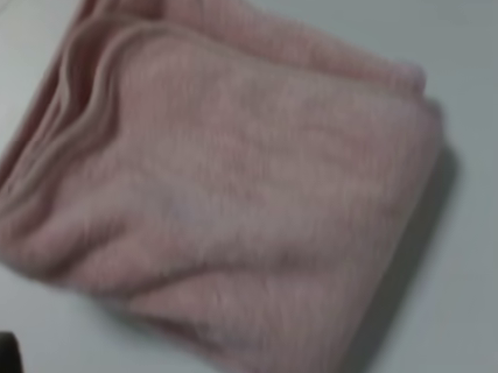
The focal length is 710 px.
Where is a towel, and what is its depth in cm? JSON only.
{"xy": [211, 178], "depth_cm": 33.3}
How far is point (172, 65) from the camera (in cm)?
35.7
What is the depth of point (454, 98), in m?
0.41
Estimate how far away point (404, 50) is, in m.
0.41
